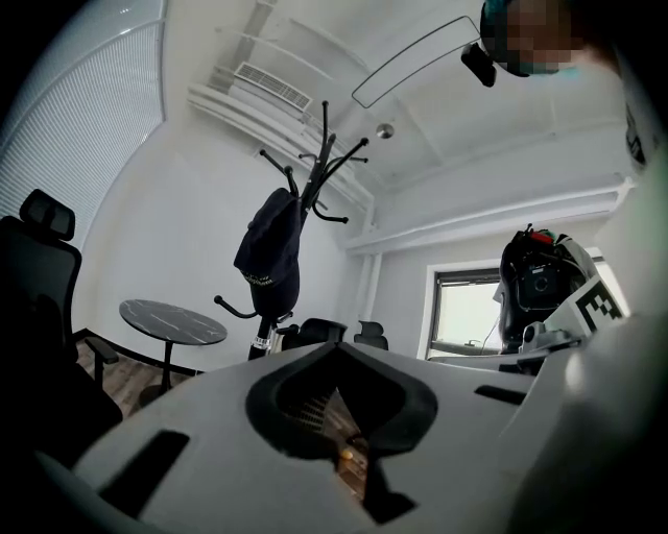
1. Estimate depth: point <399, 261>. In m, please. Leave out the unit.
2.02
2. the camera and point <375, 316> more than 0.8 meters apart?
yes
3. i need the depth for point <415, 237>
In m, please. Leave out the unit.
1.62
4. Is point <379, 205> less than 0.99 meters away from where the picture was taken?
no
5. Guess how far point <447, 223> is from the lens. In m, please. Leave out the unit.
1.35
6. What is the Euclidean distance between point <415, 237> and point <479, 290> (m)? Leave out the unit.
1.00
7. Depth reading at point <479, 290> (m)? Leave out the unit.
1.43
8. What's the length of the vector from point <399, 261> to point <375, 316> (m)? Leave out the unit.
0.80
